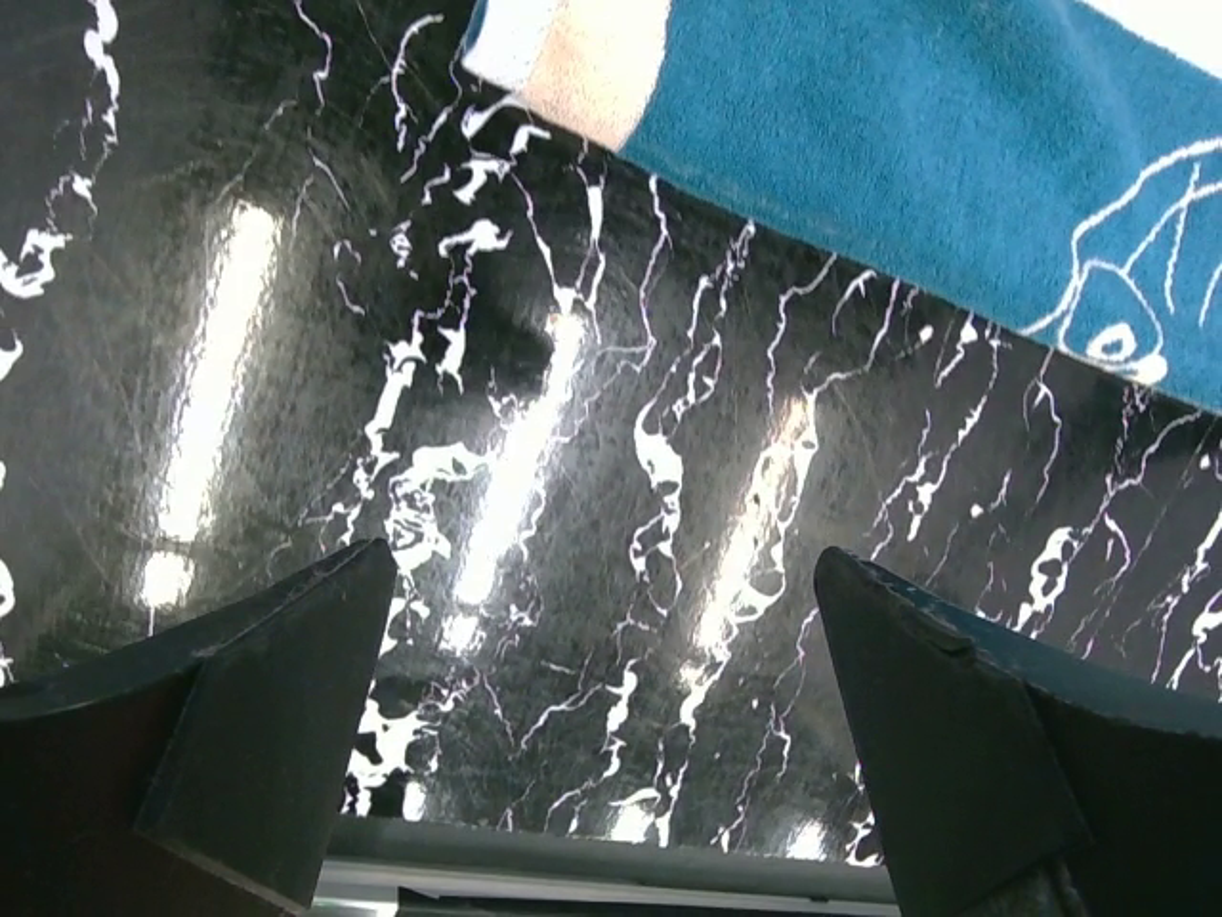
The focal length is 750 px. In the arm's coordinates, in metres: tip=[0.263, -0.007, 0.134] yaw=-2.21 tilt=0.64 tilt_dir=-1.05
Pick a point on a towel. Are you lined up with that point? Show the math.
Towel: pixel (1016, 157)
Spot straight below the gripper: (506, 421)
Error right in the picture ~ 0.185 m
Error up in the picture ~ 0.095 m
Picture right, in the arm's axes = (cos(yaw), sin(yaw)) = (cos(-2.21), sin(-2.21)) = (-0.597, -0.803)
Picture up, in the arm's axes = (-sin(yaw), cos(yaw)) = (0.803, -0.597)
Move = error right * picture right + error up * picture up = 0.185 * (-0.597, -0.803) + 0.095 * (0.803, -0.597) = (-0.034, -0.205) m
Goal = tip + move = (0.263, -0.007) + (-0.034, -0.205) = (0.229, -0.212) m
Distance to move = sqrt((-0.034)**2 + (-0.205)**2) = 0.208 m
Lined up (within 0.02 m)? 0.208 >= 0.02, so no
